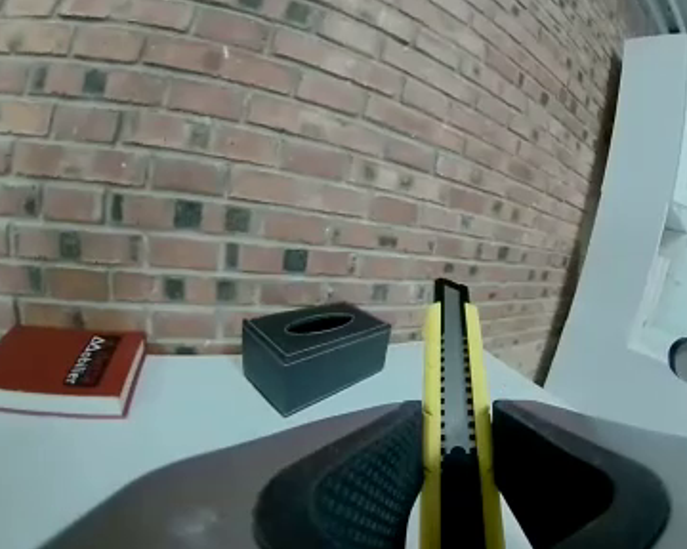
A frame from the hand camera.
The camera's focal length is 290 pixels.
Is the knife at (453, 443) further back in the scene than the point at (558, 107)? no
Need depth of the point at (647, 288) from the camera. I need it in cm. approx. 55.4 cm
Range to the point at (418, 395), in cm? approx. 44.1 cm
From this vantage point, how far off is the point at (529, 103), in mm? approx. 576 mm
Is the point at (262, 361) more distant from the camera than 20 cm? yes
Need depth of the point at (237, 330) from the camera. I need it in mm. approx. 519 mm
